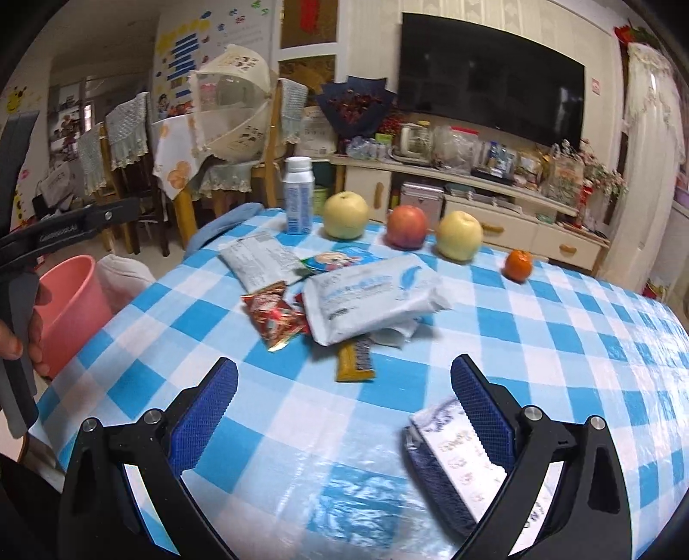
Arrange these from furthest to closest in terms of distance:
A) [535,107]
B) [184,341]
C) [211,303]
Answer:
[535,107]
[211,303]
[184,341]

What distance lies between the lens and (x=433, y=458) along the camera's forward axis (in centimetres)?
13.6

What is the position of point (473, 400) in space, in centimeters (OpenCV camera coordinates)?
(4.8, 4.4, 8.6)

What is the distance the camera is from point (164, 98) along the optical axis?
1.605 metres

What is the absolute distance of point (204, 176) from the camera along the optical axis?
1.303 metres

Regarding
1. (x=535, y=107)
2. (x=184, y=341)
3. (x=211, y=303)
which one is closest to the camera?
(x=184, y=341)

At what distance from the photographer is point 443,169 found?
122.3cm

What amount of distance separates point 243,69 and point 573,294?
1494mm

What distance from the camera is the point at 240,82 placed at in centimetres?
126.6

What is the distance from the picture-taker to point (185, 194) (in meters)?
1.182

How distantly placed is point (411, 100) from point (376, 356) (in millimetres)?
1581

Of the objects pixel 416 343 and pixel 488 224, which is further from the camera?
pixel 488 224

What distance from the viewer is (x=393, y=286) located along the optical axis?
0.251m

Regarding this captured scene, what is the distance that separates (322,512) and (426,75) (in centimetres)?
177.3

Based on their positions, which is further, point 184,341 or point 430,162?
point 430,162

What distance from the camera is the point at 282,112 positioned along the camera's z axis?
113.6 centimetres

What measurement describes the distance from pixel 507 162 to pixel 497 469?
1.635 meters

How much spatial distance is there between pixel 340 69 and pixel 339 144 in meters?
0.553

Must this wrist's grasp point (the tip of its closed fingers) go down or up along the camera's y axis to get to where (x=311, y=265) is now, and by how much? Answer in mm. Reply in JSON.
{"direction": "up", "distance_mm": 61}

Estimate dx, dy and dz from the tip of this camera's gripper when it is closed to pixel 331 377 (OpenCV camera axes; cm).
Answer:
(-1.4, 4.4, 9.3)

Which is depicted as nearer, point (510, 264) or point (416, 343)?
point (416, 343)

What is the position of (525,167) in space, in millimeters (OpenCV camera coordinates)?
(1060, -699, 1197)

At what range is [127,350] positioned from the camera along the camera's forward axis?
0.700 ft

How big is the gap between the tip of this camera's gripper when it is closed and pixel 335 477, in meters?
0.098

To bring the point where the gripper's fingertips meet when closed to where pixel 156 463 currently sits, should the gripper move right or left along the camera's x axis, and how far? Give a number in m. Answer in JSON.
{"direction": "left", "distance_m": 0.049}

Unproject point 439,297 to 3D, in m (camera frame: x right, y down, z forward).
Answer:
(0.087, 0.012, 0.240)

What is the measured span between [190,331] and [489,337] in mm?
334
